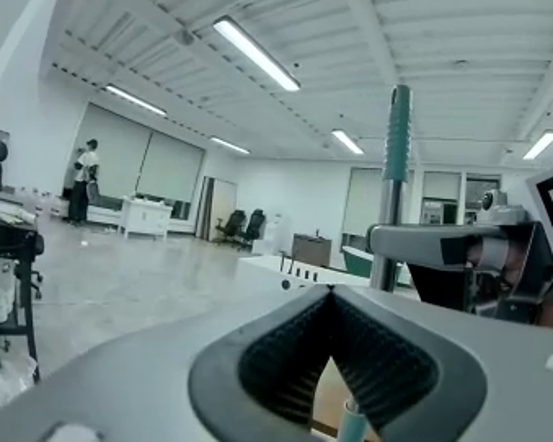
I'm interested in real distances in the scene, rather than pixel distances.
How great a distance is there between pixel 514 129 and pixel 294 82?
3.316 meters

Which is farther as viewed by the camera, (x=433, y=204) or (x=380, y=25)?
(x=433, y=204)

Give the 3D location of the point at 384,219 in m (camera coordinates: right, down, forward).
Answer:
(0.090, 0.001, 0.196)

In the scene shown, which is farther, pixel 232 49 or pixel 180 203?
pixel 180 203

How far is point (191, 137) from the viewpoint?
17.019ft

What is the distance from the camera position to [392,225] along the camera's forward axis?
183 mm

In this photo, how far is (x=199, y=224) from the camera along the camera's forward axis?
562.3 cm

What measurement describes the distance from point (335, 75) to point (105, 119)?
465.9 cm

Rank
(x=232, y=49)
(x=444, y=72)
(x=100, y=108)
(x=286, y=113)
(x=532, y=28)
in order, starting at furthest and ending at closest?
(x=100, y=108), (x=286, y=113), (x=232, y=49), (x=444, y=72), (x=532, y=28)

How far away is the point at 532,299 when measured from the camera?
11.8cm

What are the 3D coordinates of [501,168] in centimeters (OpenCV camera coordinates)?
(415.6, -78.4, 333.8)

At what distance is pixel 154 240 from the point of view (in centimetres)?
522.4

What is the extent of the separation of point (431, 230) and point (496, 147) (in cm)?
456.8

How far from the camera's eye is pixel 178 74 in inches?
129.31

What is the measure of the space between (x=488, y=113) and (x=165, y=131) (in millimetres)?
6044

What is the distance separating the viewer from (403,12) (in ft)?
4.256

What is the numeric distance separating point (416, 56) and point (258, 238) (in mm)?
4700

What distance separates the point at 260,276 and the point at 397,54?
2.748 meters

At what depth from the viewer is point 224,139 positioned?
17.098 ft

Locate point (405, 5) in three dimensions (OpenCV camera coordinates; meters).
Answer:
(0.929, -1.617, 1.234)

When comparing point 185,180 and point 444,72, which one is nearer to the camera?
point 444,72

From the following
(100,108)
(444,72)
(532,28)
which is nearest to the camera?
(532,28)

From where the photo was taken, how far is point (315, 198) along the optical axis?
16.774 ft
